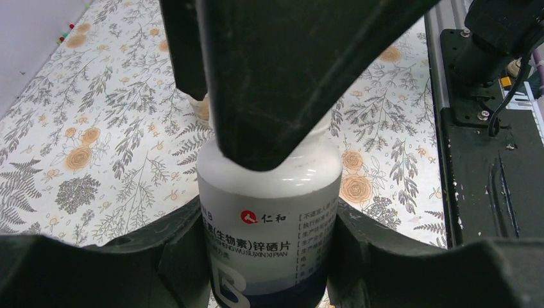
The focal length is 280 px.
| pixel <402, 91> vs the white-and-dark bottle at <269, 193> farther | Pixel <402, 91> |
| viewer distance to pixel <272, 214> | 8.1 cm |
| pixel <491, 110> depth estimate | 38.9 cm |
